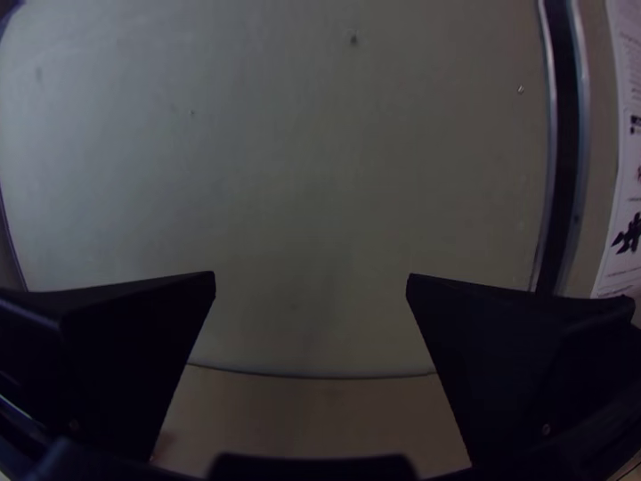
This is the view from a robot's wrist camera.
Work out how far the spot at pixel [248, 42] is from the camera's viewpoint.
roughly 42.2cm
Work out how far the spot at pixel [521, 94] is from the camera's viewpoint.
roughly 40.8cm
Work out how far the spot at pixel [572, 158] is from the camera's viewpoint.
roughly 42.3cm
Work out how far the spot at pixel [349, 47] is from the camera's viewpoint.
roughly 41.6cm
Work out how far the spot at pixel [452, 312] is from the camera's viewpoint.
roughly 8.0cm
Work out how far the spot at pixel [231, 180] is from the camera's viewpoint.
roughly 51.2cm
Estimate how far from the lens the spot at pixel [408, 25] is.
roughly 39.1cm
